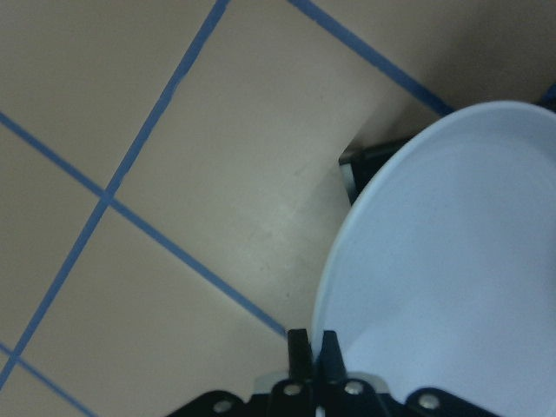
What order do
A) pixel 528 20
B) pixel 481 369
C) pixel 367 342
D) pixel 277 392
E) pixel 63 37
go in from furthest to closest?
1. pixel 63 37
2. pixel 528 20
3. pixel 481 369
4. pixel 367 342
5. pixel 277 392

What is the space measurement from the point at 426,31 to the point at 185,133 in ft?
0.712

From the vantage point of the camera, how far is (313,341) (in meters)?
0.148

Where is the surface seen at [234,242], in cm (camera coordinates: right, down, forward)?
(-4.6, 3.3, 38.3)

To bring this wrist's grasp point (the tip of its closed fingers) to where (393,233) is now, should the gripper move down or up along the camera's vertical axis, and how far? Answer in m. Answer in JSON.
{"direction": "up", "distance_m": 0.047}

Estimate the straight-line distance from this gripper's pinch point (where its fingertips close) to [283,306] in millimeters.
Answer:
231

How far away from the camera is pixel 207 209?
38.1 cm

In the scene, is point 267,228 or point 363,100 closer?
point 363,100

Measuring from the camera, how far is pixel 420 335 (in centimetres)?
20.4

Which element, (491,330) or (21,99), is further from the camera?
(21,99)

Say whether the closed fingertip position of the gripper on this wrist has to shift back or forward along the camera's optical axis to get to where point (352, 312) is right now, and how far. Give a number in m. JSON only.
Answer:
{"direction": "forward", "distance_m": 0.021}

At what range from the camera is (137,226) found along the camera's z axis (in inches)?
15.67

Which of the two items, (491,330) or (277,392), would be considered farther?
(491,330)

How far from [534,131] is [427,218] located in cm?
6.4

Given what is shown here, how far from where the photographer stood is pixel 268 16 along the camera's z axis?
32.5 centimetres

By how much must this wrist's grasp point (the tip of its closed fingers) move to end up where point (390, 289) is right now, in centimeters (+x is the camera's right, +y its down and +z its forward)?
(4.0, -1.9, 3.2)

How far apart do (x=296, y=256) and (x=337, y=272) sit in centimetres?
20.6

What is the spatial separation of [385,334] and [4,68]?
42.1 centimetres

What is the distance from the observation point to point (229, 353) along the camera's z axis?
0.415 metres

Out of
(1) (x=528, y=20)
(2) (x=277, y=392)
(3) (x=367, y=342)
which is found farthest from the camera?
(1) (x=528, y=20)

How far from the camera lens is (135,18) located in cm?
34.7

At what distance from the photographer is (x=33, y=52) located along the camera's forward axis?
37.6 centimetres

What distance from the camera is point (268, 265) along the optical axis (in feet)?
1.252

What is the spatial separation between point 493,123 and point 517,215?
57 millimetres

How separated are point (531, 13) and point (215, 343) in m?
0.398

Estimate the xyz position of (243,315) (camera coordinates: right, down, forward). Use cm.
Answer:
(-3.8, 10.8, 40.1)

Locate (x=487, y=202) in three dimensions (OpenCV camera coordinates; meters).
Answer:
(0.103, -0.002, 0.201)
